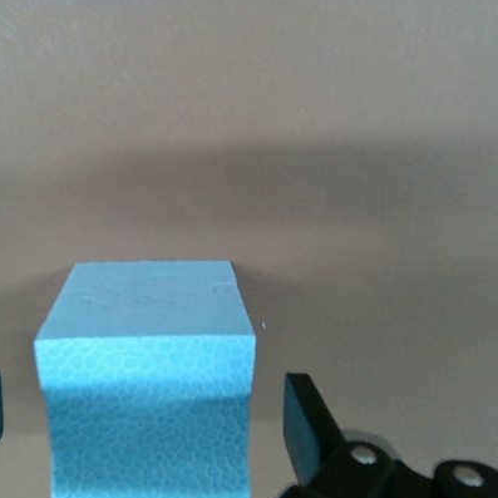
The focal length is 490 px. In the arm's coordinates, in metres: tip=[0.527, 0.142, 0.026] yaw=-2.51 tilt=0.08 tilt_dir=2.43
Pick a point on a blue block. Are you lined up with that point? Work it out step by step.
Blue block: at (149, 388)
Going straight down, the gripper lands at: (148, 384)
Offset right in the image ≈ 0.002 m
Offset up in the image ≈ 0.017 m
Image right, in the arm's axes = (cos(yaw), sin(yaw)) = (cos(-2.51), sin(-2.51)) = (-0.807, -0.590)
Image up, in the arm's axes = (-sin(yaw), cos(yaw)) = (0.590, -0.807)
Move = offset right × image right + offset up × image up = 0.002 × (-0.807, -0.590) + 0.017 × (0.590, -0.807) = (0.008, -0.015) m
Goal = tip + move = (0.527, 0.142) + (0.008, -0.015) = (0.535, 0.127) m
Distance to move = √(0.008² + (-0.015)²) = 0.017 m
Lined up (within 0.02 m)? 0.017 < 0.02, so yes
